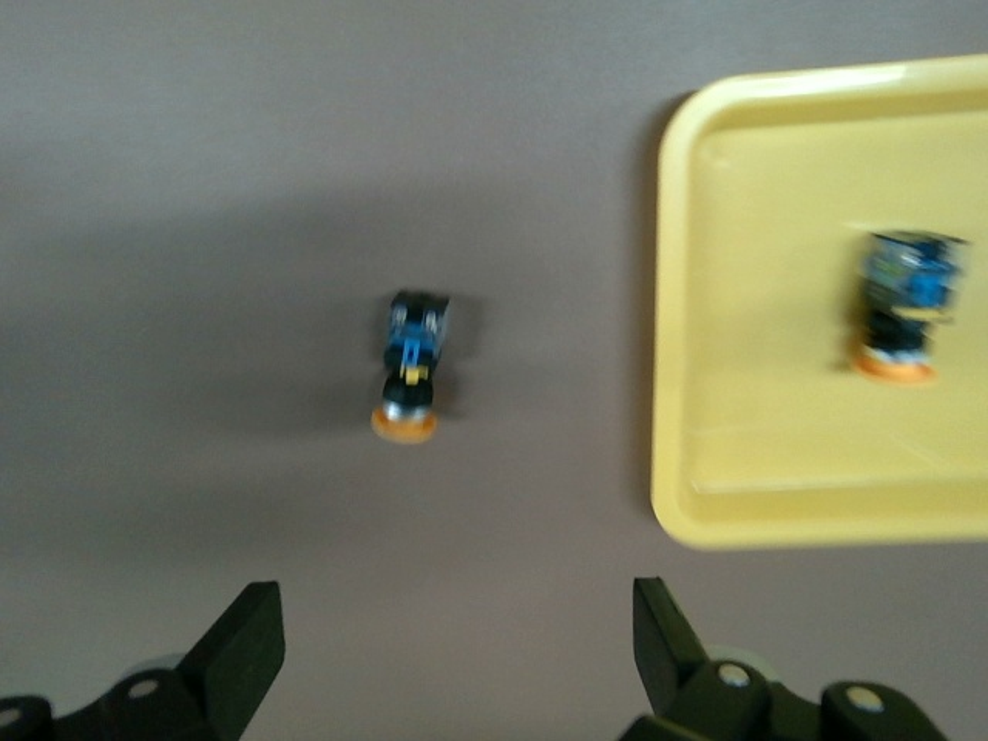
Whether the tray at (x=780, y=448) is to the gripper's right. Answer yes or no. Yes.
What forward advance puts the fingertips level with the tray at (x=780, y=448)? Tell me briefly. Approximately 20.8 cm.
